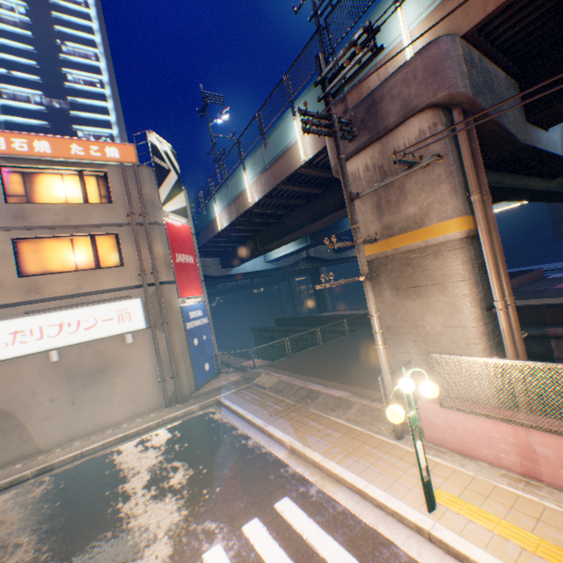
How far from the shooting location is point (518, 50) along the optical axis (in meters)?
7.92

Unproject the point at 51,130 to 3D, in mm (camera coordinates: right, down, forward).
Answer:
(-29087, -19076, 35594)

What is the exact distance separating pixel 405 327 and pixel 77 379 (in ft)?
41.9

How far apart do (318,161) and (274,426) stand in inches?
425

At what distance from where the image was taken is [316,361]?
48.9 feet

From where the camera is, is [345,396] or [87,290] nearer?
[345,396]

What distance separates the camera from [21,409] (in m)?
10.6

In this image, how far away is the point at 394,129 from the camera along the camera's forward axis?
25.2 feet

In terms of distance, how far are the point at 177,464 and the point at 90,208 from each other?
1116 centimetres

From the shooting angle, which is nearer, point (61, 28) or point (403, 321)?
point (403, 321)

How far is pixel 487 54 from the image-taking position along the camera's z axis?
292 inches

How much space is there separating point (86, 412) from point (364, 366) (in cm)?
1188

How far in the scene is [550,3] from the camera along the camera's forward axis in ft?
21.5

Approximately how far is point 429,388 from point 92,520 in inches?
322

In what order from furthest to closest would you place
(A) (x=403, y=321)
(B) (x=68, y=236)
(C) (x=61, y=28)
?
(C) (x=61, y=28)
(B) (x=68, y=236)
(A) (x=403, y=321)

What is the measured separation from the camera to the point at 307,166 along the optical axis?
42.6 ft

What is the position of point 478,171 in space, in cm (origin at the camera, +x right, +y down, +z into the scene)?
(496, -276, 710)

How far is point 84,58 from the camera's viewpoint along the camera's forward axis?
3866 centimetres

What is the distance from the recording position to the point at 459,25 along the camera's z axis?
6730 millimetres

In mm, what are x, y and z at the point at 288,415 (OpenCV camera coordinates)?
(254, 4561, 9570)

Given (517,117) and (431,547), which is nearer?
(431,547)

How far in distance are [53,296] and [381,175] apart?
522 inches

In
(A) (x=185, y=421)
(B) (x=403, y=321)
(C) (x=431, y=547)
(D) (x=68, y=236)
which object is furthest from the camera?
(D) (x=68, y=236)
